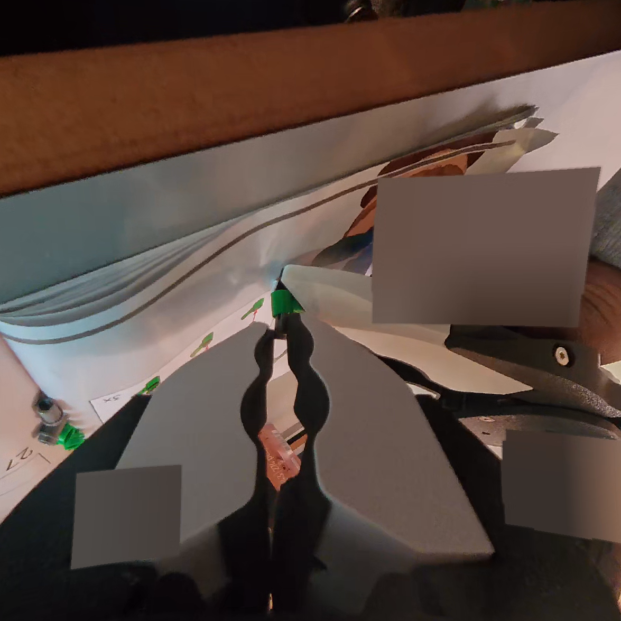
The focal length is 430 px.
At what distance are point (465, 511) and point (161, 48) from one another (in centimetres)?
9.6

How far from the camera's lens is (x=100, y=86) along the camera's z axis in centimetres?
7.4

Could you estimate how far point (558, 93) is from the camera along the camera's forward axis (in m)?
0.168

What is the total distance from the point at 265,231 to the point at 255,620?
0.285 ft

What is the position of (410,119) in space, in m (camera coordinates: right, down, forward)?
(0.025, -0.047, 0.116)

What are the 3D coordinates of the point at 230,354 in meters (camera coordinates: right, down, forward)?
(-0.021, 0.012, 0.106)

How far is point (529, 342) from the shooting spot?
128 millimetres

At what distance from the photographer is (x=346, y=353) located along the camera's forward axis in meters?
0.108

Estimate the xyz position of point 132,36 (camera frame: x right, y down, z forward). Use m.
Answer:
(-0.070, -0.104, 0.175)

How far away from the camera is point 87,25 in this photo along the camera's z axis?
16.0 cm

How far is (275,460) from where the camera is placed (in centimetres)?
29.4

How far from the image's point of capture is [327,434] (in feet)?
0.268

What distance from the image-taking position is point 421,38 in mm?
120

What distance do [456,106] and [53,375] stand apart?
12.7 centimetres

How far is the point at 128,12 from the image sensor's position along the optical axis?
168 millimetres
